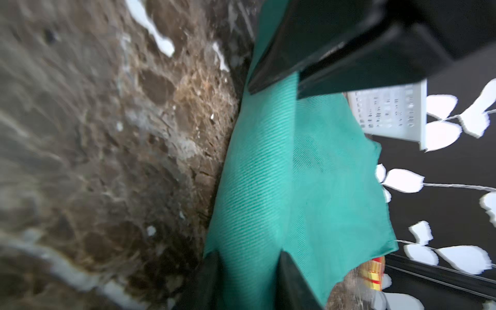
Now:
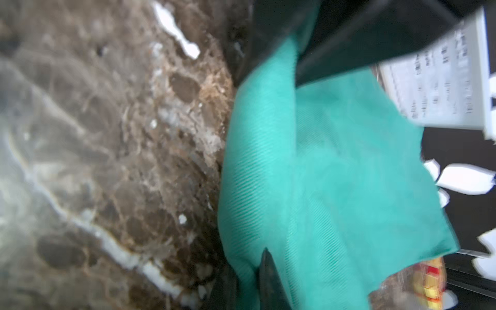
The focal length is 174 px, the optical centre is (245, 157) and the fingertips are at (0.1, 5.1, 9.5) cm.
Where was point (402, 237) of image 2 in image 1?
[359, 240]
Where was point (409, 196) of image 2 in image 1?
[367, 204]
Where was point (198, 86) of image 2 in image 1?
[172, 86]
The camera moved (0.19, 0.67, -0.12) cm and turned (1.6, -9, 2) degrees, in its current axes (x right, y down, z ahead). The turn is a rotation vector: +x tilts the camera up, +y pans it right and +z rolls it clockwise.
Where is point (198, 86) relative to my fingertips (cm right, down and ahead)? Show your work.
In image 1: (172, 86)
Lens distortion: small, but non-square pixels can throw off triangulation
Depth: about 10.0 cm
Right of the camera: about -2.7 cm
Down from the camera: about -3.8 cm
From the fingertips = (right, down, depth) - fingertips = (-2.7, -3.8, 10.0) - (0.1, 5.1, 9.5) = (-2.8, -8.9, 0.5) cm
Between the fingers? no
